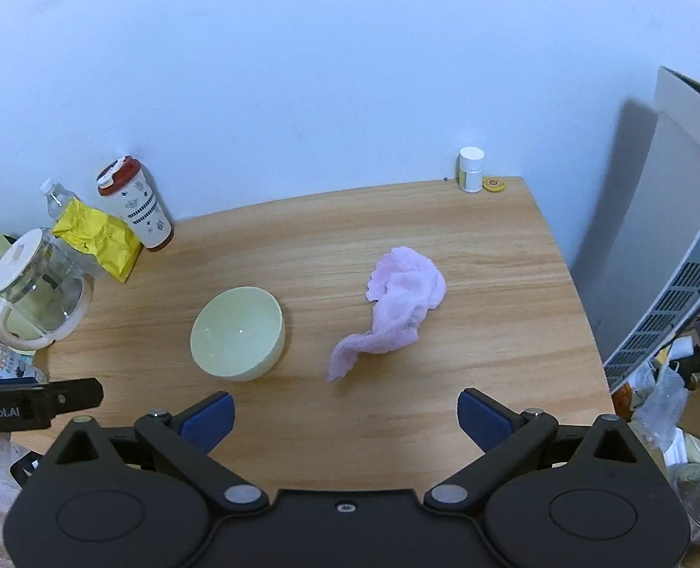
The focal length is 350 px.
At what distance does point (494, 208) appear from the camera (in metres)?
0.50

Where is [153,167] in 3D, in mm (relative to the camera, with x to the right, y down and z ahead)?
(-361, -224, 548)

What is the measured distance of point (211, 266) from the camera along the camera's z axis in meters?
0.51

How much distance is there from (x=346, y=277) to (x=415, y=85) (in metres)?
0.30

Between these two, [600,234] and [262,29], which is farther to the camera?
[600,234]

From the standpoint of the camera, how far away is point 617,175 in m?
0.49

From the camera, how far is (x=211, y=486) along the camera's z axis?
55 mm

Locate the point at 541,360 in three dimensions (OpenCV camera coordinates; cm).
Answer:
(21.9, 8.4, 34.9)

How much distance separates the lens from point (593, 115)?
1.392 ft

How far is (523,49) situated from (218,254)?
0.56m

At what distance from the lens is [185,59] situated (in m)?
0.40

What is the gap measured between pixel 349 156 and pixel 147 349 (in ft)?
1.44

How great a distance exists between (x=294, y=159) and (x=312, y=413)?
1.359 ft

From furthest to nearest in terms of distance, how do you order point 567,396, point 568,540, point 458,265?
point 458,265, point 567,396, point 568,540

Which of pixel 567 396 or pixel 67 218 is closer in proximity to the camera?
pixel 567 396

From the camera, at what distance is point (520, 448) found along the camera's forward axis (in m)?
0.07

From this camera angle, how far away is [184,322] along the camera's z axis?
1.506 feet

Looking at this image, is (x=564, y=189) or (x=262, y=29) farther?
(x=564, y=189)

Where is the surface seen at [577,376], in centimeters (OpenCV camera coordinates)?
(26.3, 10.1, 33.0)

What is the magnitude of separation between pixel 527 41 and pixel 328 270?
1.473 ft

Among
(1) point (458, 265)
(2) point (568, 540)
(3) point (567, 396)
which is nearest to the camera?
(2) point (568, 540)

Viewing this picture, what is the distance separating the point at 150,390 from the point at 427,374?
0.36 metres

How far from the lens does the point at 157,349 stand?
435 millimetres
